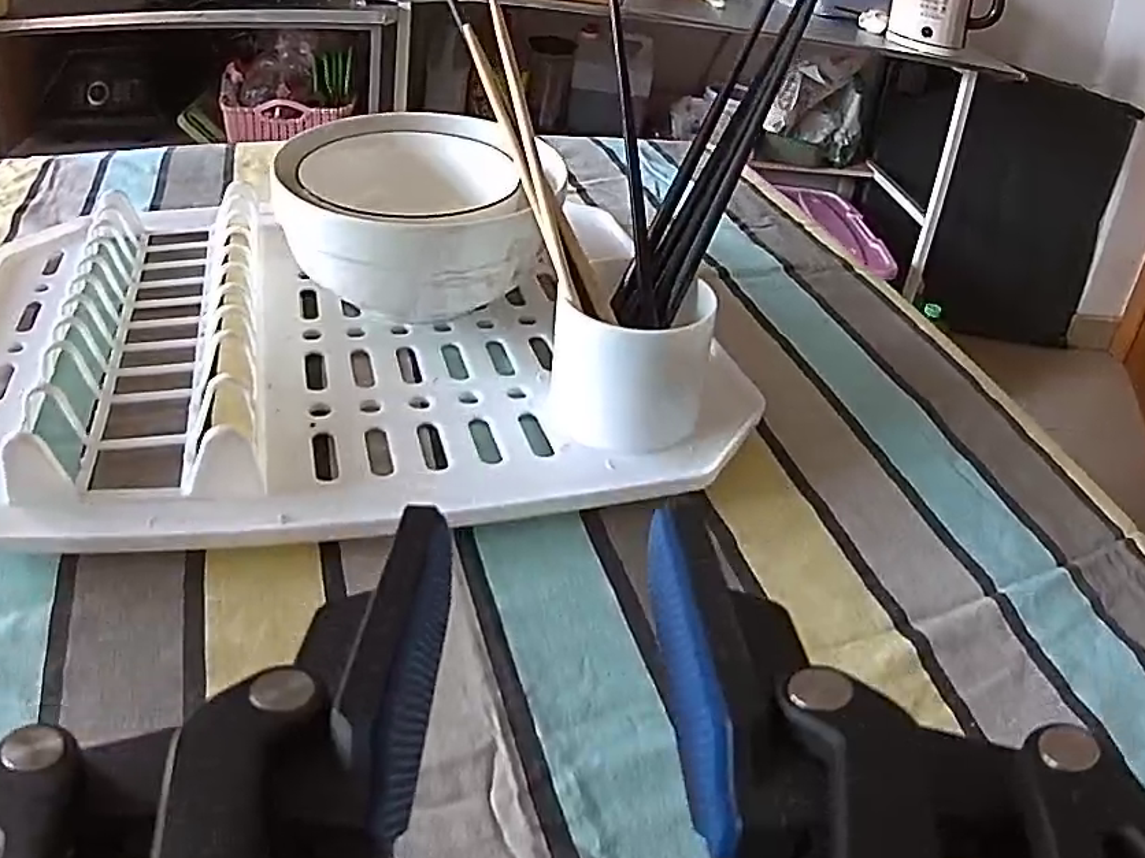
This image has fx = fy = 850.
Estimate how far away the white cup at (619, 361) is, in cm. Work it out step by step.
True size ≈ 6.4 cm
Opposite edges: (553, 353), (705, 372)
Apparent size = √((705 − 553)² + (372 − 353)²) = 153 px
Distance from the camera = focal length × true size ÷ apparent size = 850 × 6.4 ÷ 153 = 35.6 cm
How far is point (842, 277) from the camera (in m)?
0.54
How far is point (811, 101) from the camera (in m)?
1.66
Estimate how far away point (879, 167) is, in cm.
171.5
